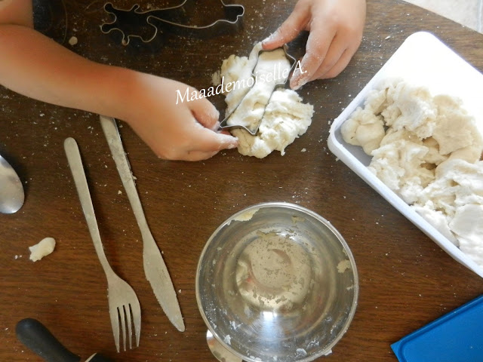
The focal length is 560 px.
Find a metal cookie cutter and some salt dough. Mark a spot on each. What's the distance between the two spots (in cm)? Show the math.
Metal cookie cutter: at (275, 87), depth ≈ 50.3 cm
Salt dough: at (256, 100), depth ≈ 49.5 cm
Offset across the image ≈ 2.2 cm
Depth offset = 50.3 − 49.5 = 0.8 cm
Total distance = √(offset across the image² + depth offset²) = √(2.2² + 0.8²) = 2.3 cm
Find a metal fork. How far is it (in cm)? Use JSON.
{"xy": [115, 285], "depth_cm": 49.7}
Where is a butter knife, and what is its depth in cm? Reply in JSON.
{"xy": [149, 242], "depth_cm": 50.0}
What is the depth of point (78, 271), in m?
0.50
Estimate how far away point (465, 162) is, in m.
0.46
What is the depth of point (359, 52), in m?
0.52
